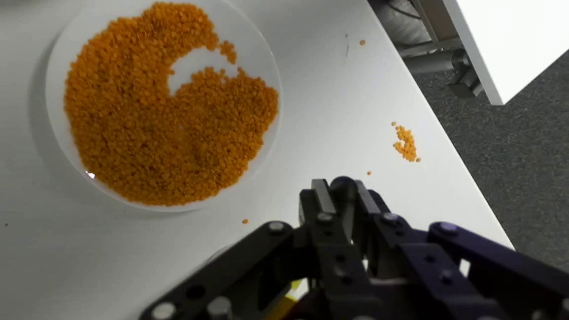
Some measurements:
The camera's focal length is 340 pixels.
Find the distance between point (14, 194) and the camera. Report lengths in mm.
I'd estimate 270 mm.
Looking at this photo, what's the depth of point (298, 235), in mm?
125 mm or so.
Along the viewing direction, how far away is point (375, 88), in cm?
It's 35.4 cm away.
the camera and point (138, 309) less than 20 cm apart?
No.
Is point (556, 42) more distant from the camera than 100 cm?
No.
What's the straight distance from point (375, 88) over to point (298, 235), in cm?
Approximately 26.6 cm.
